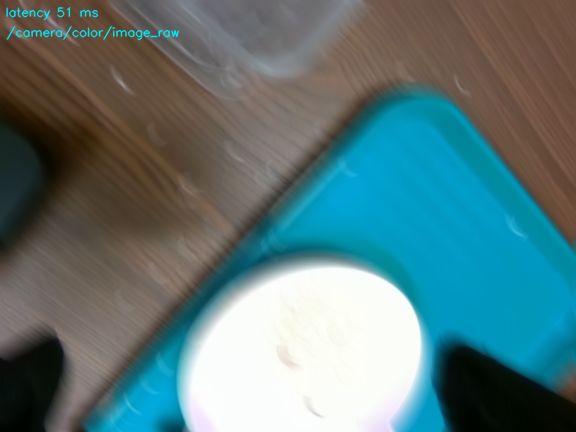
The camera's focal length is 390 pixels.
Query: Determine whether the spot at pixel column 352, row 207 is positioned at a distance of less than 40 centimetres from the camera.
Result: Yes.
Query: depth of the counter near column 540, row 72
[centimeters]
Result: 31.0 centimetres.
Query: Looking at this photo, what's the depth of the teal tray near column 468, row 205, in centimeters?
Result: 31.6 centimetres.
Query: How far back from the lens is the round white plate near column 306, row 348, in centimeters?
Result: 29.9 centimetres.
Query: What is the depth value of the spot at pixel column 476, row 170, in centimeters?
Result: 31.0 centimetres.
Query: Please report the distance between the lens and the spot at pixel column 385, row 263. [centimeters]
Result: 30.9 centimetres.
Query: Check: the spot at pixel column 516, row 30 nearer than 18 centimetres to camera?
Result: No.
